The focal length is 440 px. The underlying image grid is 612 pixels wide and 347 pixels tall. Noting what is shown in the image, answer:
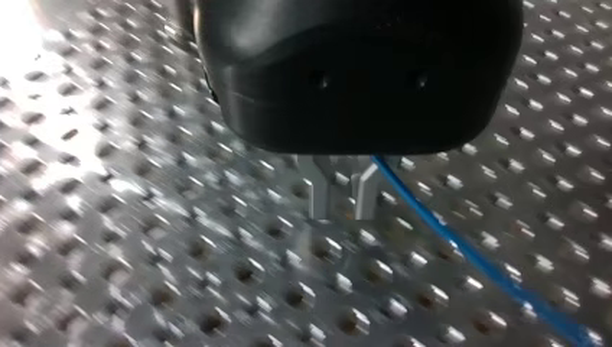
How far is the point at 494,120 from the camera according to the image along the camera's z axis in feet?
0.65

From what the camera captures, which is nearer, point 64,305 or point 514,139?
point 64,305

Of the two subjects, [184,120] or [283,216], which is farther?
[184,120]

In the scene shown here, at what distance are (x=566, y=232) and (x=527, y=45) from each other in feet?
0.36

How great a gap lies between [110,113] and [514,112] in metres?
0.18

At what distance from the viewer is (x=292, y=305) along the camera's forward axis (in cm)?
14.7

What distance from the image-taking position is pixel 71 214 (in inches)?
6.49

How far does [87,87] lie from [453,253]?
6.90 inches

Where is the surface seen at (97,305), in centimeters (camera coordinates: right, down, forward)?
(-7.0, 3.9, 14.5)

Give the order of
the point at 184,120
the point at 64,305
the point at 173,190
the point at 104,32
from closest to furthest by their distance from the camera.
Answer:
the point at 64,305
the point at 173,190
the point at 184,120
the point at 104,32

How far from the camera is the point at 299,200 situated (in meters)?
0.17

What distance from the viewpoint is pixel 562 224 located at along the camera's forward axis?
0.17 metres

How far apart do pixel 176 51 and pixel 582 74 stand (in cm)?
20.0

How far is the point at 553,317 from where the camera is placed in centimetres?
14.7

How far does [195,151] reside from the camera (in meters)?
0.18

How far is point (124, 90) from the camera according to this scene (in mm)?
202

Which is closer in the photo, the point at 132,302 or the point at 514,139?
the point at 132,302

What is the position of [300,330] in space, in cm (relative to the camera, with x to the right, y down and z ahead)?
(-0.3, 4.6, 14.2)

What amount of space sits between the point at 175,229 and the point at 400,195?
0.284ft

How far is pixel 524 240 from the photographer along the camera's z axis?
0.535ft

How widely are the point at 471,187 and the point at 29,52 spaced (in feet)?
0.71

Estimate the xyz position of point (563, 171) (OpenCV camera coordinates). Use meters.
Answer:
(0.104, -0.007, 0.182)

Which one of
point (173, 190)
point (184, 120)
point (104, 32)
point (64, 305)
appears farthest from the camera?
point (104, 32)
